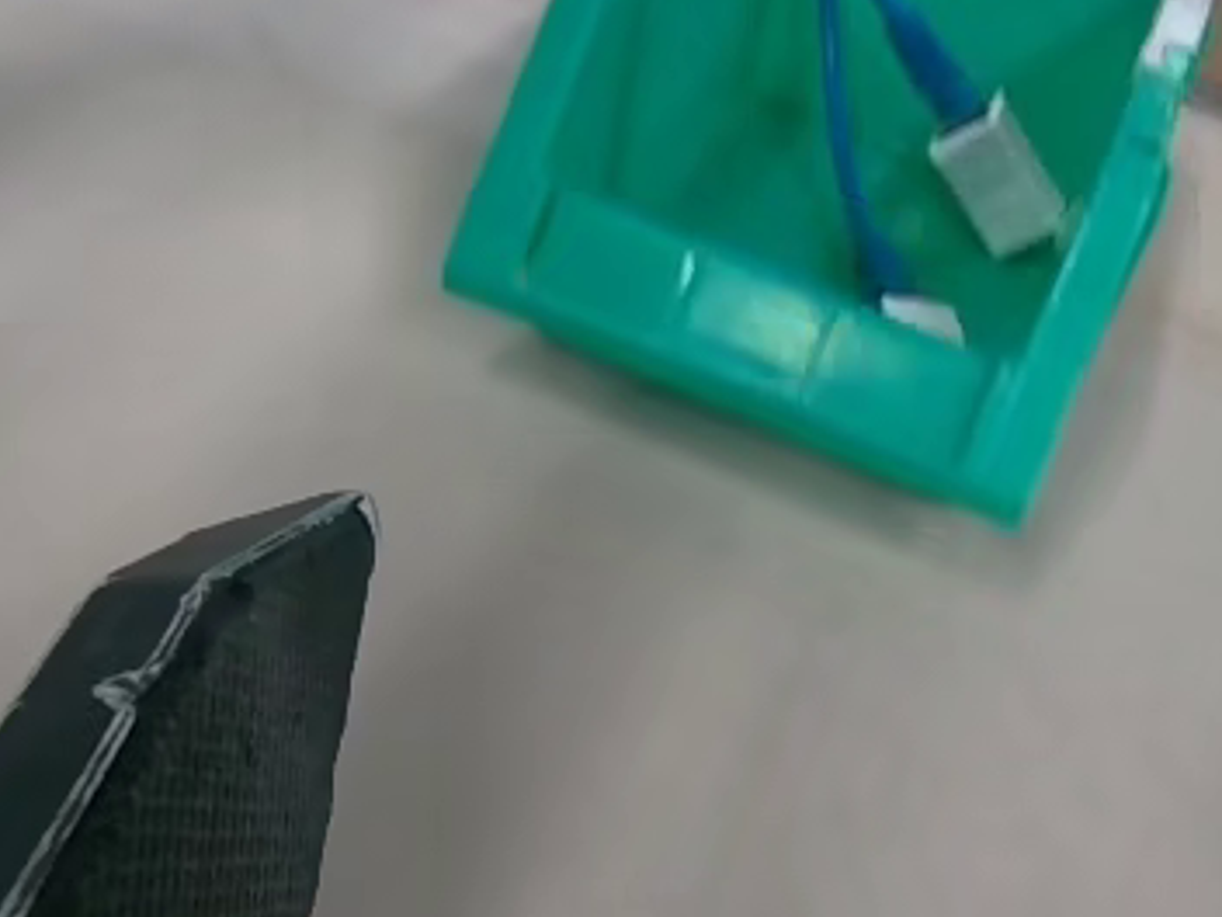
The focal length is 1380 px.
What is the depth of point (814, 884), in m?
0.209
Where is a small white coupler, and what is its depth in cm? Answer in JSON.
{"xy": [1001, 182], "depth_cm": 32.3}
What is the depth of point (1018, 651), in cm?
25.3
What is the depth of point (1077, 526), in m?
0.281
